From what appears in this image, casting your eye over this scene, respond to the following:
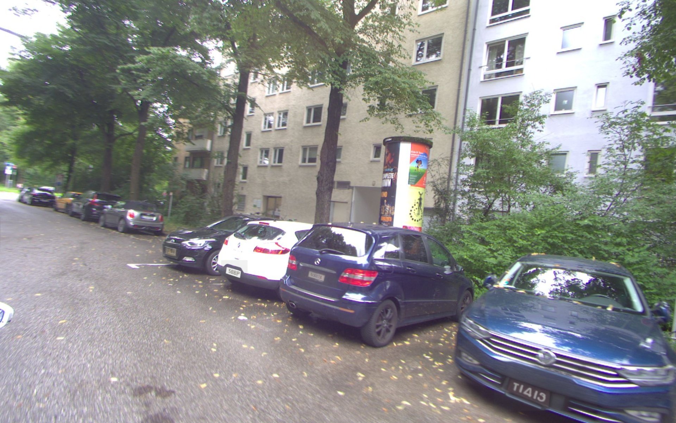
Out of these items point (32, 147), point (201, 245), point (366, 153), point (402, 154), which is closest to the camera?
point (201, 245)

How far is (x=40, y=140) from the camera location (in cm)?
3163

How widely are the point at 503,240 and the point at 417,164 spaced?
3.40m

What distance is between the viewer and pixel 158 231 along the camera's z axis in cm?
1603

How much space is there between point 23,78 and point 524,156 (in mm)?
30616

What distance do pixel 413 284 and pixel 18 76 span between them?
29.9 meters

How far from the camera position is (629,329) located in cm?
322

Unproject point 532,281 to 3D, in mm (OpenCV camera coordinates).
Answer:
(2942, 884, 5297)

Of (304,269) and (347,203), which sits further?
(347,203)

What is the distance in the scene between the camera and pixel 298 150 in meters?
25.6

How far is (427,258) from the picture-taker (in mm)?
5544

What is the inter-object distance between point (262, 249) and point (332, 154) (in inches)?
264

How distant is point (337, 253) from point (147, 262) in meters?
6.15

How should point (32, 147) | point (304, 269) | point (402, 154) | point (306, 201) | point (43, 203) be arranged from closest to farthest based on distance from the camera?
point (304, 269) → point (402, 154) → point (306, 201) → point (43, 203) → point (32, 147)

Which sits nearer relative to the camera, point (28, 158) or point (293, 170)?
point (293, 170)

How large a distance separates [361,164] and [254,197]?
1093 cm

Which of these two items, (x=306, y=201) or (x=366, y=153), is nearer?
(x=366, y=153)

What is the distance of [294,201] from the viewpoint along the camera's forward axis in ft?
83.5

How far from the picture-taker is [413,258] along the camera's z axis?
562 cm

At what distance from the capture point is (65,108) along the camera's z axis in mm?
23649

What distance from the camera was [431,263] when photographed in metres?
5.53

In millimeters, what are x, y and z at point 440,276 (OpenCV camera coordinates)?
(1640, 866, 5659)

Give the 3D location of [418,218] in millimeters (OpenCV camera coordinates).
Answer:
(2333, -89, 10338)
